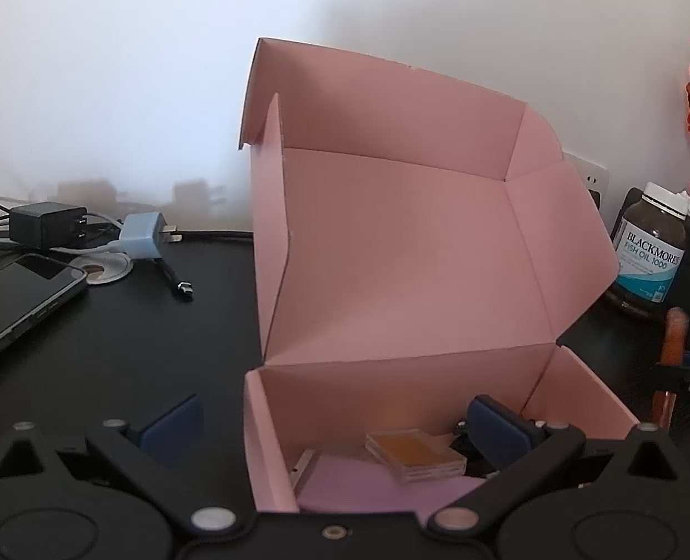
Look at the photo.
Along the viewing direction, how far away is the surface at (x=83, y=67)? Roughly 31 cm.
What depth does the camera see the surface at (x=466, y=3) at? Roughly 39 cm.
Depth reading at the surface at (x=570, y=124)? Roughly 50 cm.
